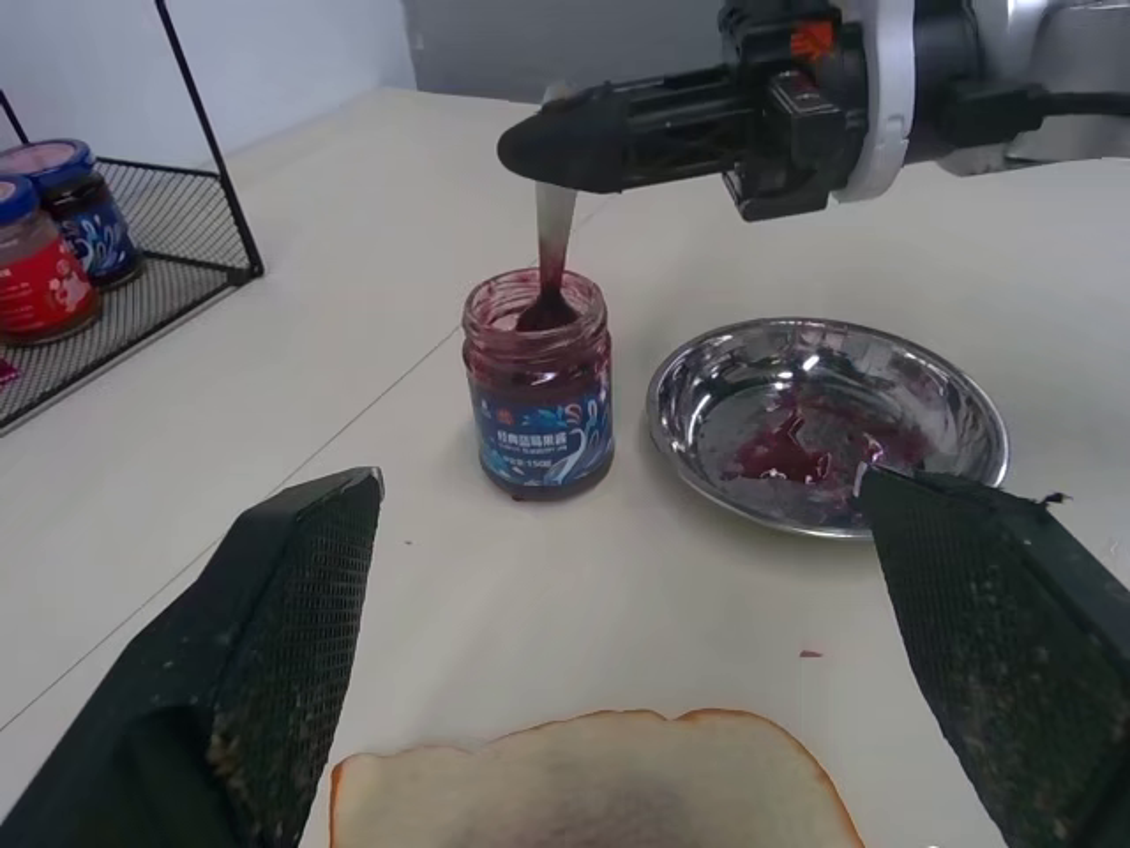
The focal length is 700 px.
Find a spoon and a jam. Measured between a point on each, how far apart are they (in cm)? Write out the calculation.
Spoon: pixel (551, 265), depth ≈ 24.5 cm
Jam: pixel (537, 345), depth ≈ 23.4 cm
Offset in the image plane ≈ 3.0 cm
Depth offset = 24.5 - 23.4 = 1.1 cm
Distance = √(offset in the image plane² + depth offset²) = √(3.0² + 1.1²) = 3.2 cm
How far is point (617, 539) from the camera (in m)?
0.263
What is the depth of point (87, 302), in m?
0.413
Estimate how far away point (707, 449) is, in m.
0.292
